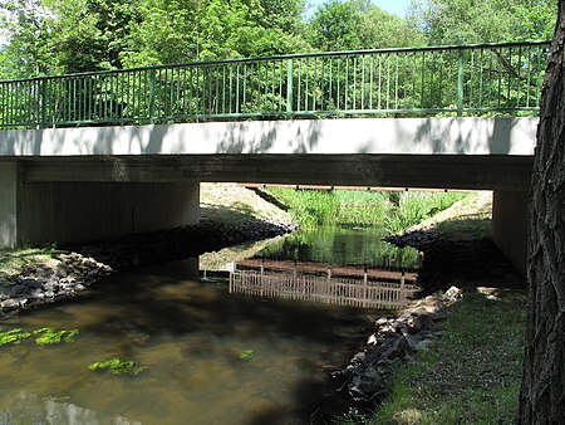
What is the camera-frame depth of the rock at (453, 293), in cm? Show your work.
Opposite edges: (442, 294), (462, 294)
Physical size across the line of sight ~ 35.5 cm
Size in the image = 462 - 442 = 20 px
Focal length ~ 530 px
Distance = focal length * physical size / size in the image = 530 * 35.5 / 20 = 940.8 cm
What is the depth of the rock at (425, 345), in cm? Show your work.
Opposite edges: (415, 347), (432, 342)
Physical size across the line of sight ~ 21.3 cm
Size in the image = sqrt((432 - 415)**2 + (347 - 342)**2) = 18 px
Distance = focal length * physical size / size in the image = 530 * 21.3 / 18 = 627.2 cm
